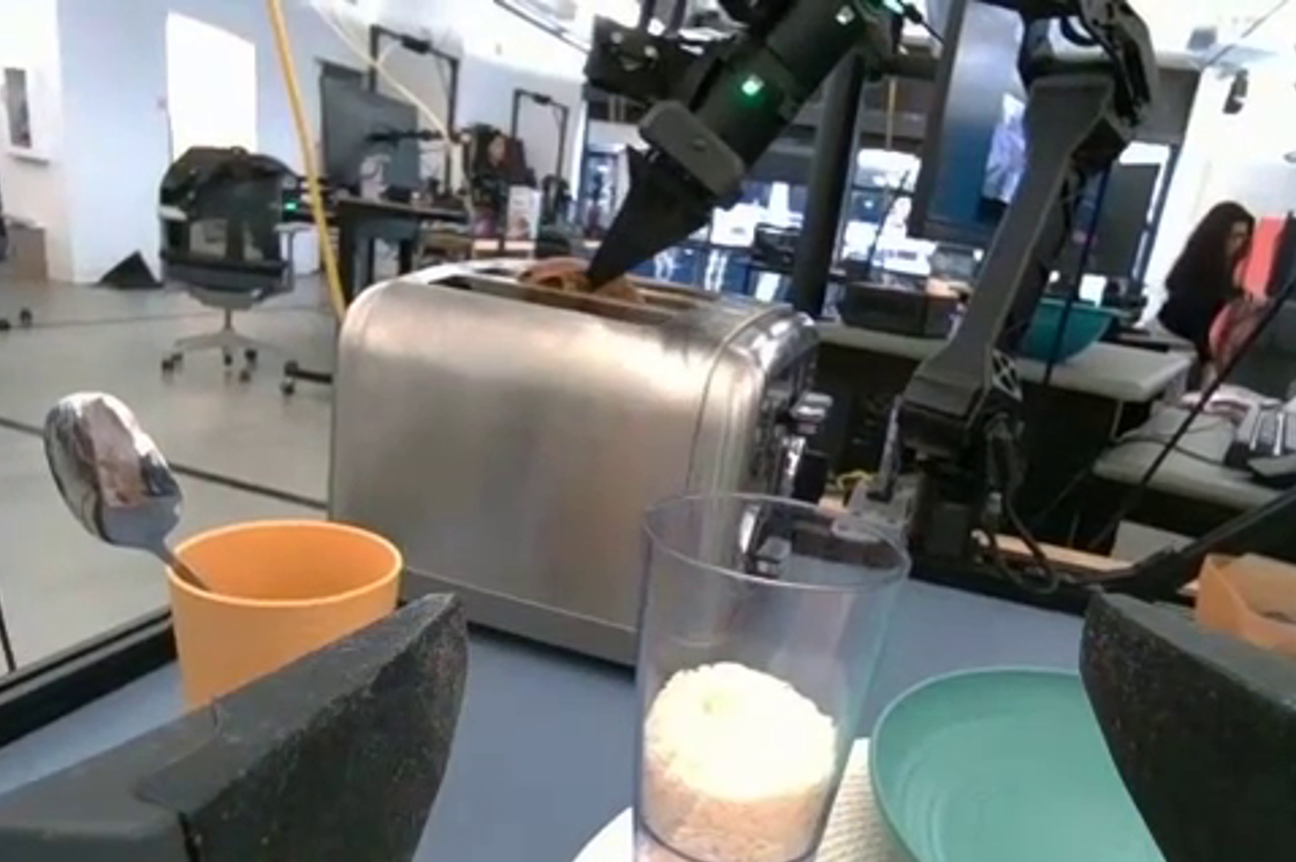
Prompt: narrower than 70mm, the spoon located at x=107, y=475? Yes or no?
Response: Yes.

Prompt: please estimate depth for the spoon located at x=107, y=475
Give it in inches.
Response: 11.2in.

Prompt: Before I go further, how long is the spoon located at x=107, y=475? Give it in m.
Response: 0.069m.

